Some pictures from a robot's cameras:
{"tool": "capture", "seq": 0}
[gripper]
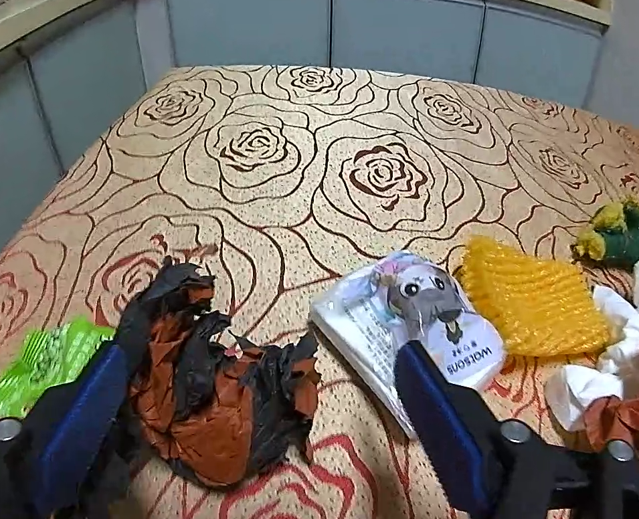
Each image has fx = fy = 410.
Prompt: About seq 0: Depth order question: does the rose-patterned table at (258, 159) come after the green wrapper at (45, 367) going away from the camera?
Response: yes

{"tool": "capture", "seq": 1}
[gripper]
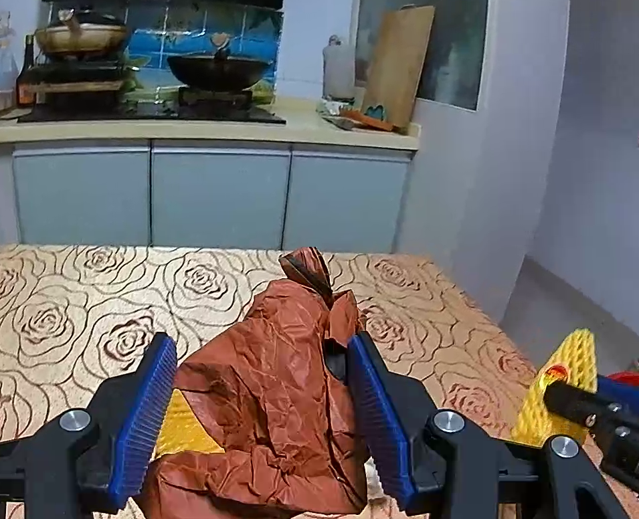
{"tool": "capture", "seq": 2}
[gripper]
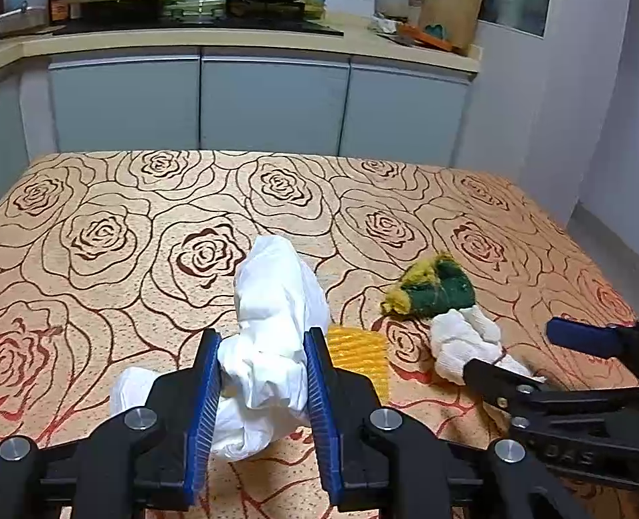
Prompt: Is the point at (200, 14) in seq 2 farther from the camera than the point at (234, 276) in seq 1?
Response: yes

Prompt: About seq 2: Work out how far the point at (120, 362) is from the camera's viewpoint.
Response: 224 millimeters

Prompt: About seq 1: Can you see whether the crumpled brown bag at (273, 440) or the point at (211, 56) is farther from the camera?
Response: the point at (211, 56)

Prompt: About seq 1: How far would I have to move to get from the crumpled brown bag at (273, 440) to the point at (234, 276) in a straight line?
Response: 424 millimeters

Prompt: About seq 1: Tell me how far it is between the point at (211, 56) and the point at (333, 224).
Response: 590 millimeters

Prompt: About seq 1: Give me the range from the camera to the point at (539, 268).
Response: 2345 millimeters

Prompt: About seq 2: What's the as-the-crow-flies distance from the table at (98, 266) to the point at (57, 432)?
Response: 148 millimeters

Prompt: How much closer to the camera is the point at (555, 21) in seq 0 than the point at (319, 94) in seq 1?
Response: 800 millimeters

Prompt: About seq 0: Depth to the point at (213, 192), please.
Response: 259 millimeters

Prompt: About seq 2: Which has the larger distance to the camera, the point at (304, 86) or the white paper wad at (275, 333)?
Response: the point at (304, 86)

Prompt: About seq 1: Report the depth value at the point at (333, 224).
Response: 1211 millimeters

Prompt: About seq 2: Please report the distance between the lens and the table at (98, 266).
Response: 288 millimeters

